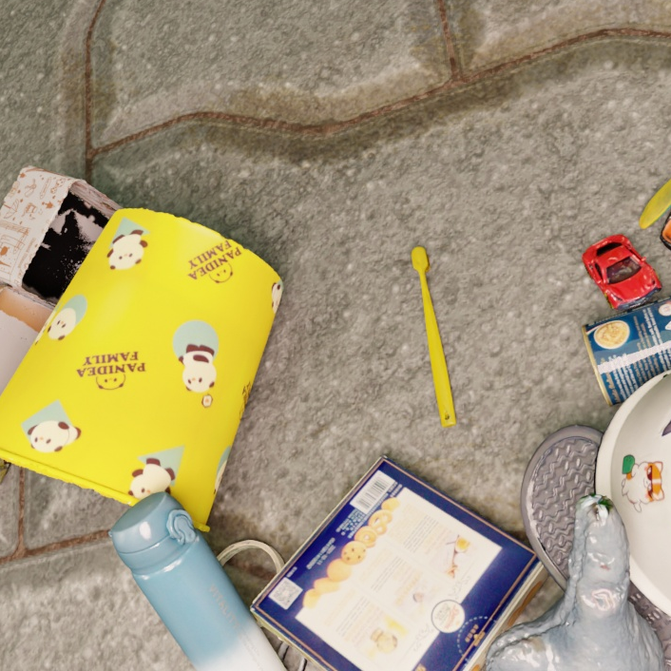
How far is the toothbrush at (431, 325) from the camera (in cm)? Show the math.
Opposite edges: (417, 245), (449, 427)
Actual size across the line of sight ≈ 18.2 cm
Size in pixels = √((449 - 417)² + (427 - 245)²) = 185 px
Focal length ≈ 870 px
Distance from the camera = focal length × actual size / size in pixels = 870 × 18.2 / 185 = 85.6 cm
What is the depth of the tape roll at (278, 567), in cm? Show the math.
Opposite edges: (219, 553), (268, 627)
Actual size across the line of sight ≈ 8.5 cm
Size in pixels = √((268 - 219)² + (627 - 553)²) = 89 px
Distance from the camera = focal length × actual size / size in pixels = 870 × 8.5 / 89 = 83.1 cm
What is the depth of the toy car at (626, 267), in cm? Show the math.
Opposite edges: (599, 241), (643, 304)
Actual size across the line of sight ≈ 6.9 cm
Size in pixels = √((643 - 599)² + (304 - 241)²) = 77 px
Distance from the camera = focal length × actual size / size in pixels = 870 × 6.9 / 77 = 78.0 cm
